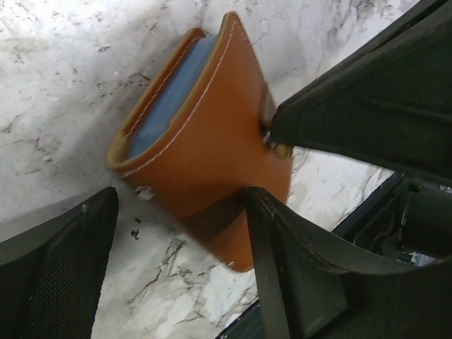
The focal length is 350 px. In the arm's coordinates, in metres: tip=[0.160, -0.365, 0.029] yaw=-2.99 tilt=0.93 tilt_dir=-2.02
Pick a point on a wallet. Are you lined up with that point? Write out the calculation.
Wallet: pixel (191, 152)
Where the gripper would land if lowered straight down: (181, 194)
Error right in the image ≈ -0.014 m, after correcting for the viewing angle (in raw pixels, the point is right of the landing spot)
Error up in the image ≈ 0.022 m
Image right, in the arm's axes = (cos(yaw), sin(yaw)) = (cos(-2.99), sin(-2.99)) = (-0.989, -0.151)
Image up, in the arm's axes = (-sin(yaw), cos(yaw)) = (0.151, -0.989)
Move = error right * image right + error up * image up = -0.014 * (-0.989, -0.151) + 0.022 * (0.151, -0.989) = (0.017, -0.020) m
New position = tip + move = (0.160, -0.365) + (0.017, -0.020) = (0.177, -0.385) m
Length of the move = sqrt(0.017^2 + (-0.020)^2) = 0.026 m
Lined up (within 0.02 m)? 0.026 >= 0.02, so no
